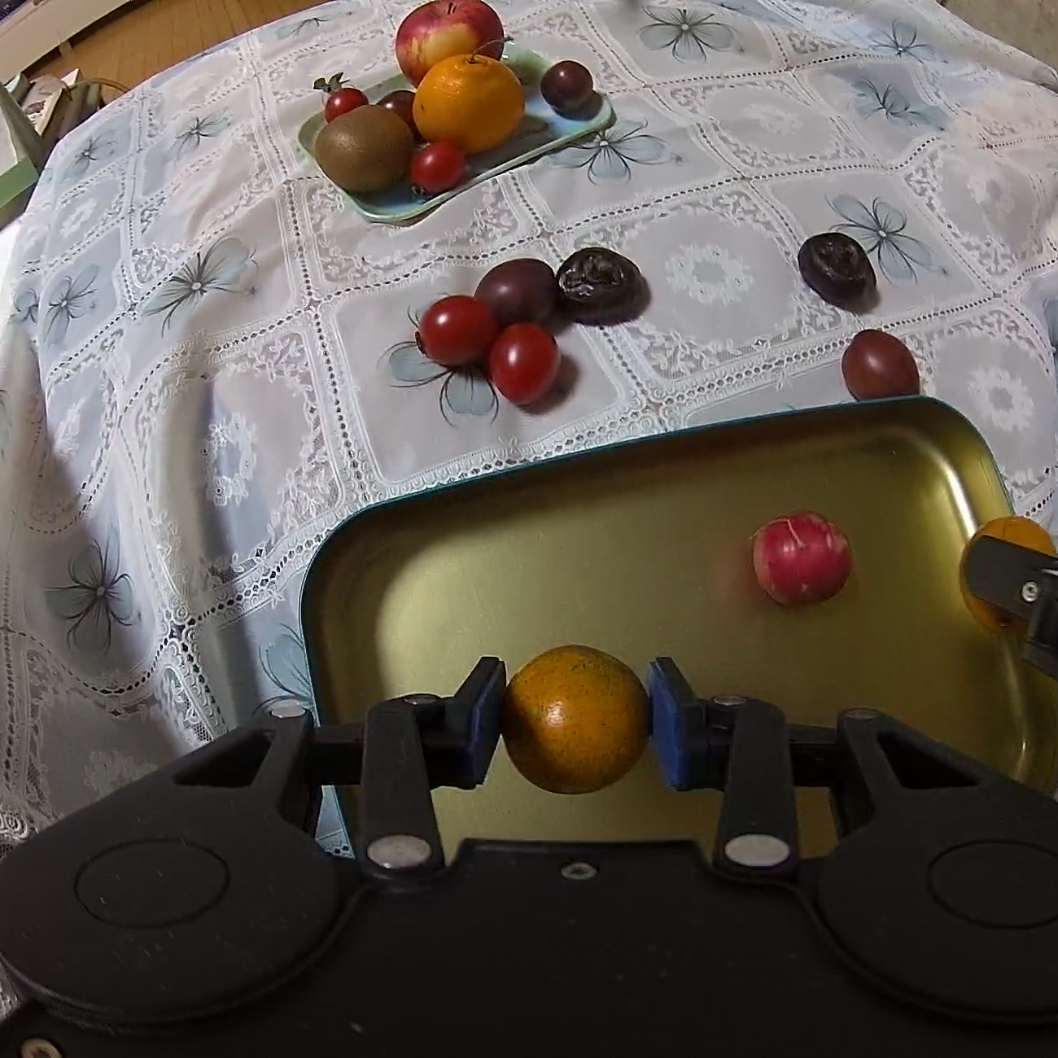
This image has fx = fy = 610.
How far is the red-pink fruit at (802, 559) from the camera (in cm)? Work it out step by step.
Real span: about 3.5 cm
Edges: (790, 514), (814, 604)
Span in pixels = sqrt((814 - 790)^2 + (604 - 514)^2) = 93 px
Distance from the camera = focal length * real span / span in pixels = 610 * 3.5 / 93 = 23.0 cm
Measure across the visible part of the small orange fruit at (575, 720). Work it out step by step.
Real span: about 3.5 cm
Edges: (575, 644), (575, 795)
Span in pixels = 795 - 644 = 151 px
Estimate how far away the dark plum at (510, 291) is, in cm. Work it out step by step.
Real span: about 3.9 cm
Edges: (473, 293), (556, 290)
Span in pixels = sqrt((556 - 473)^2 + (293 - 290)^2) = 83 px
Distance from the camera = focal length * real span / span in pixels = 610 * 3.9 / 83 = 28.7 cm
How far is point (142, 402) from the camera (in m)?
0.240
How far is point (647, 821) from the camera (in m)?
0.223
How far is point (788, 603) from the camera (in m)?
0.229
